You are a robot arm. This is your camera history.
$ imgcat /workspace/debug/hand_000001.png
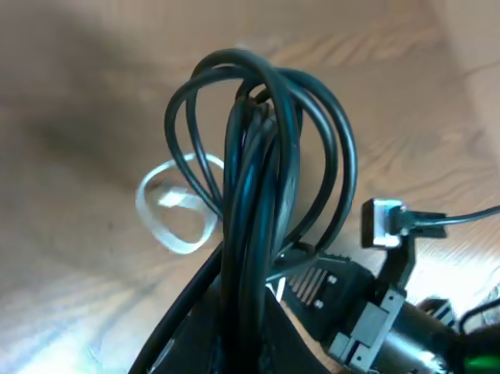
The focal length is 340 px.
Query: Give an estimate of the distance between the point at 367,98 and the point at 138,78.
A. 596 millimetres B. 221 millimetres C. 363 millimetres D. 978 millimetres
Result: C
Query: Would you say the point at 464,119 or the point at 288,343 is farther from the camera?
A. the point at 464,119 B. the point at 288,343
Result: A
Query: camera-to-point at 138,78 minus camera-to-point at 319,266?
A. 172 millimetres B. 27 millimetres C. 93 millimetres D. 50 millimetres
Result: C
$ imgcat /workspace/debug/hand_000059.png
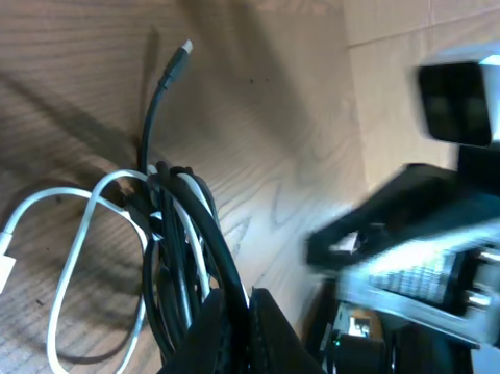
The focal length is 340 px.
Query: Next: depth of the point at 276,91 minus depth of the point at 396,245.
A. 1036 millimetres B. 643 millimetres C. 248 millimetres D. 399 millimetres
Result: C
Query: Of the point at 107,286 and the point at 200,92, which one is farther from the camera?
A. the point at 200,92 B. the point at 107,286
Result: A
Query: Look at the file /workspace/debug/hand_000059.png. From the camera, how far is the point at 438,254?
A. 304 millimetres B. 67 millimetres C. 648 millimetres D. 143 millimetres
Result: D
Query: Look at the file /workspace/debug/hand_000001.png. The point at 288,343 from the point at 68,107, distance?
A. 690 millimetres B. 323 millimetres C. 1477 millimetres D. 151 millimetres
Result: B
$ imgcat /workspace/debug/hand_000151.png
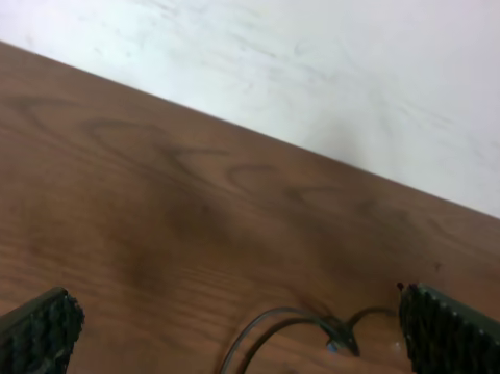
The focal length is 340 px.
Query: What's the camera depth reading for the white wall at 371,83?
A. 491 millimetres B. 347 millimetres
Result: A
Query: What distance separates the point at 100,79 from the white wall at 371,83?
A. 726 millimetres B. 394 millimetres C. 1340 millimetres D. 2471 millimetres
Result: B
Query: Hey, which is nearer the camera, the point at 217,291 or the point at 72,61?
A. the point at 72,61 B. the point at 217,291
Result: B
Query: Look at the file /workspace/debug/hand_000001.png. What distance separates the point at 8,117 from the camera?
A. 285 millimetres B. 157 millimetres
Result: A
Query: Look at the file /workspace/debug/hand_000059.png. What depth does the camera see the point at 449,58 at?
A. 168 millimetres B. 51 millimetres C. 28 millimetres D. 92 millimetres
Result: A
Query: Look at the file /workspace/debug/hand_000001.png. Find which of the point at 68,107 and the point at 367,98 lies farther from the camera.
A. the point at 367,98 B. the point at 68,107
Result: A
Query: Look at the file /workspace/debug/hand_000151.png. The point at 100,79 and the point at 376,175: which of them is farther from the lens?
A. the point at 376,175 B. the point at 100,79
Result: A
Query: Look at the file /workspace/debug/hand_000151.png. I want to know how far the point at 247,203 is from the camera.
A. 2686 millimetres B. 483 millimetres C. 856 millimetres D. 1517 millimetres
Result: B
